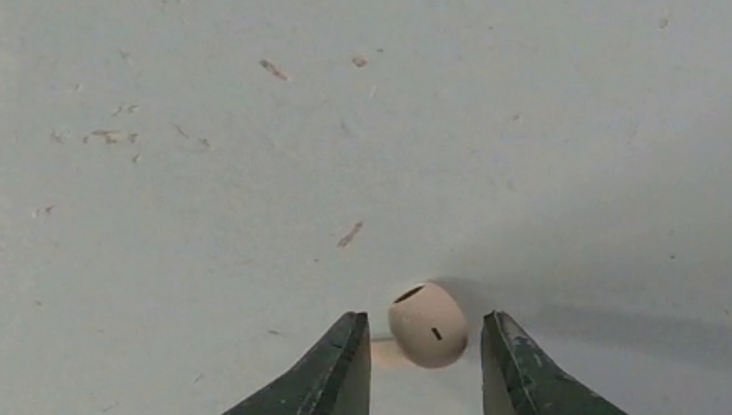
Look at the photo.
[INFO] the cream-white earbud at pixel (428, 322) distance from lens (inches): 6.1
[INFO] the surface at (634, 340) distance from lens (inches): 5.9
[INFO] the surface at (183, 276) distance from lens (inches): 6.5
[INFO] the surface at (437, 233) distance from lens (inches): 6.0
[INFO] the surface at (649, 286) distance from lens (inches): 5.8
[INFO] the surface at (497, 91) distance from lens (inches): 5.5
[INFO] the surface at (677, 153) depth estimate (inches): 5.4
